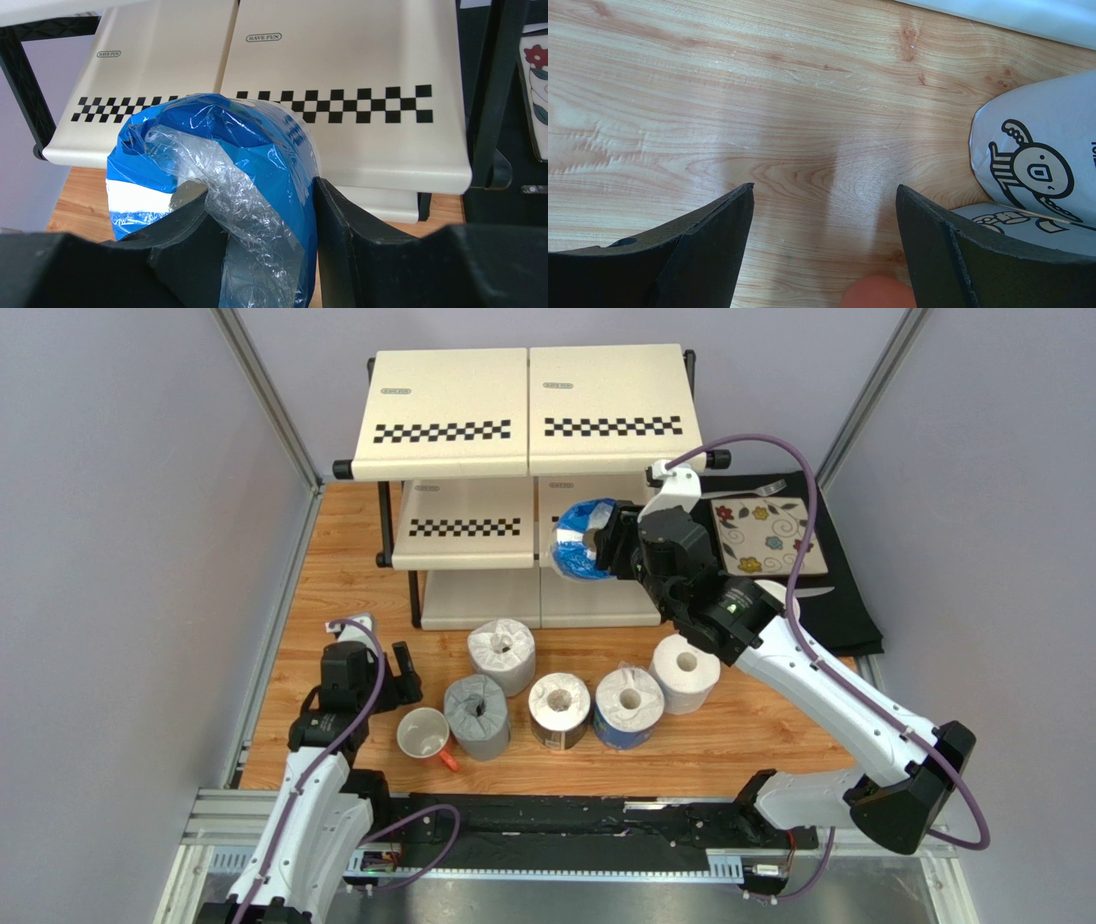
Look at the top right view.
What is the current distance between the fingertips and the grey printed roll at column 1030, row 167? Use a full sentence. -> From the end effector fingertips to the grey printed roll at column 1030, row 167 it is 13 cm.
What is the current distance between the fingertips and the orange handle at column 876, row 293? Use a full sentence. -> From the end effector fingertips to the orange handle at column 876, row 293 it is 10 cm.
